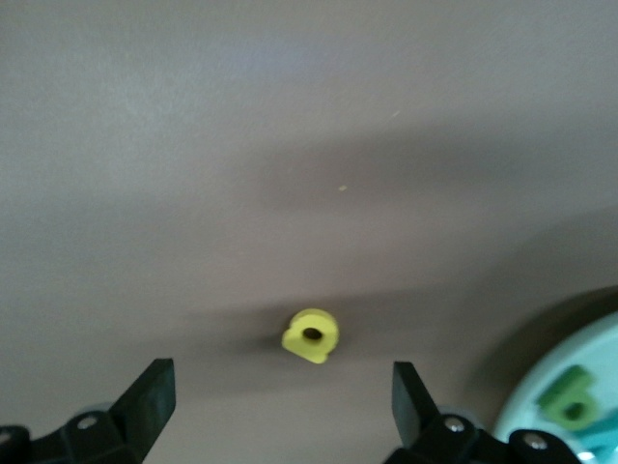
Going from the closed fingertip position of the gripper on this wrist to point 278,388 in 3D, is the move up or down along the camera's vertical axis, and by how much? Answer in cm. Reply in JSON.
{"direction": "down", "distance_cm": 2.5}

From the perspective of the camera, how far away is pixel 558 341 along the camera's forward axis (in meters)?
0.19

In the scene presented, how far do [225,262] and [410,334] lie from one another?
0.335 feet

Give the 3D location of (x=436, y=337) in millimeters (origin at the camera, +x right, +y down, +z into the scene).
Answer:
(65, 54, 194)

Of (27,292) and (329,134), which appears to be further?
(27,292)

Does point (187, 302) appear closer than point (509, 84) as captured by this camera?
No

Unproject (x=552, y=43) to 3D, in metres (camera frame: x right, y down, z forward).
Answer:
(0.101, -0.080, 0.155)

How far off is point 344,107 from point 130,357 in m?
0.17

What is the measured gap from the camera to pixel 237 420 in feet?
0.69

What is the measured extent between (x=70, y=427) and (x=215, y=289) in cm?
9.3

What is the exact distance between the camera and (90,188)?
0.18 meters

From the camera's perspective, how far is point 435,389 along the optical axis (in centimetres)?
20.2

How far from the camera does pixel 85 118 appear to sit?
0.17 metres

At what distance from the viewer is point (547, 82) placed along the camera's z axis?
160 millimetres

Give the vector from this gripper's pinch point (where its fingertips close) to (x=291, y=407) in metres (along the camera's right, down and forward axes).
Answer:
(0.000, 0.037, 0.044)

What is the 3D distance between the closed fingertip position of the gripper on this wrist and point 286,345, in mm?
25

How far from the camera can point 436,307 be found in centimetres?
18.9

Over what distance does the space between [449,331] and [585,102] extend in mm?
122

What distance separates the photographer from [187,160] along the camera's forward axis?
0.563 ft

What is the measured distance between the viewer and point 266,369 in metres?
0.20

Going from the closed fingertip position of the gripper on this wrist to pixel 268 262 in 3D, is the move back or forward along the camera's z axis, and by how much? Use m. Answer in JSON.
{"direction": "forward", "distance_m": 0.021}

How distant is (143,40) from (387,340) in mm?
182

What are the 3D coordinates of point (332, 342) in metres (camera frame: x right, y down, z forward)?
(0.011, 0.055, 0.188)

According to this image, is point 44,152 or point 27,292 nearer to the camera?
point 44,152

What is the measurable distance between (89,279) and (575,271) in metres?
0.24
